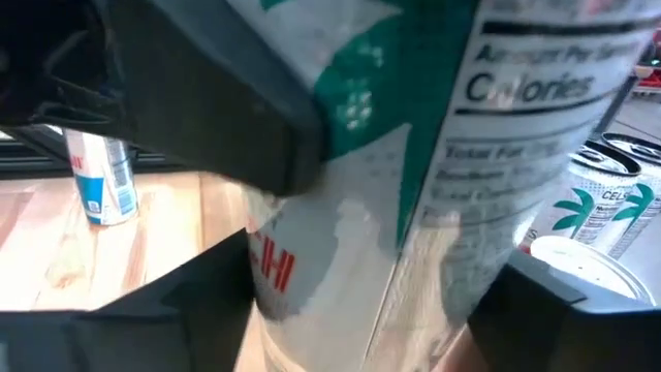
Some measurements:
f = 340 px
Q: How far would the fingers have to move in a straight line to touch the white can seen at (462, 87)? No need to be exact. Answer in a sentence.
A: The distance separating the white can seen at (462, 87) from the fingertips is 7cm.
